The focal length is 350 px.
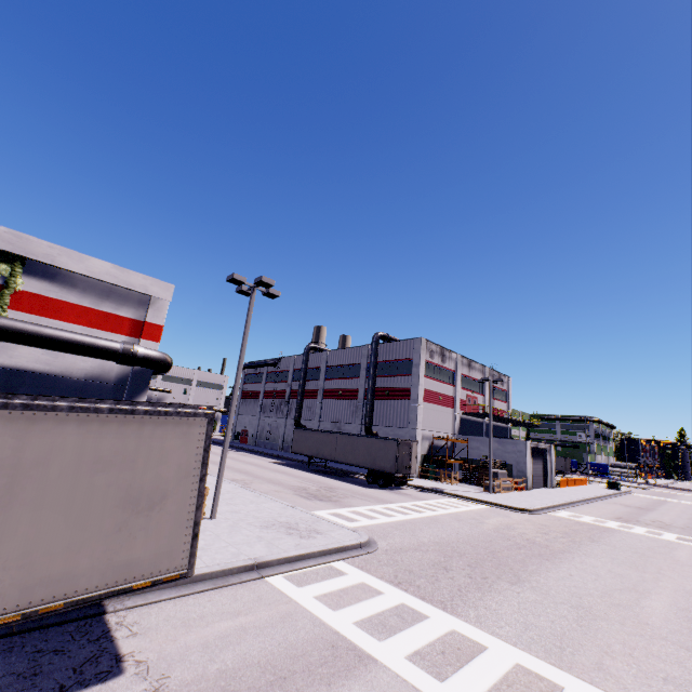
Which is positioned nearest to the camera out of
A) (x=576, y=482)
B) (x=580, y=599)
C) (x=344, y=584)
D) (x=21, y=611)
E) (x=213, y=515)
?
(x=21, y=611)

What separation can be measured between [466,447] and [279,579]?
35.2 meters

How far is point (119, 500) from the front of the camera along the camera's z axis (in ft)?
17.3

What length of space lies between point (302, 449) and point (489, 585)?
2858 cm

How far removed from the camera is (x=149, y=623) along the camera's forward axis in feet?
22.5

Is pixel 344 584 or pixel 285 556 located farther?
pixel 285 556

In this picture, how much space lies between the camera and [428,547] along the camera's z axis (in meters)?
13.7

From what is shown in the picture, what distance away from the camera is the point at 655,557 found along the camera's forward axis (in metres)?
15.8

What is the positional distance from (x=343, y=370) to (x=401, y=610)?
3883 centimetres

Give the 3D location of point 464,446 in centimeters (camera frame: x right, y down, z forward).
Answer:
(1389, 1173, 4059)

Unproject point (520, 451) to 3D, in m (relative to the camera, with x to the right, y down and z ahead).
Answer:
(18.14, 10.95, 35.94)

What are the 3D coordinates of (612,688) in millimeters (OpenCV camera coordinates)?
(4938, 6340, 6410)

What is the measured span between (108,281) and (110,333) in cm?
264

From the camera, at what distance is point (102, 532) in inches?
201

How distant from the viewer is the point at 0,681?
5090 mm

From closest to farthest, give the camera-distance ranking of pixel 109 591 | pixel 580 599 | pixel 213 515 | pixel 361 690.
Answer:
1. pixel 109 591
2. pixel 361 690
3. pixel 580 599
4. pixel 213 515

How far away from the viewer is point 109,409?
17.4ft

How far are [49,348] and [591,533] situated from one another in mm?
29010

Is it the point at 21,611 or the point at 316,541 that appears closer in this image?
the point at 21,611

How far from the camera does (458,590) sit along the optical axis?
995 centimetres

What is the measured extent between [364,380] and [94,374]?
3026cm

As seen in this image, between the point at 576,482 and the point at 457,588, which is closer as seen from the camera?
the point at 457,588

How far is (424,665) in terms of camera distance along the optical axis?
21.3ft
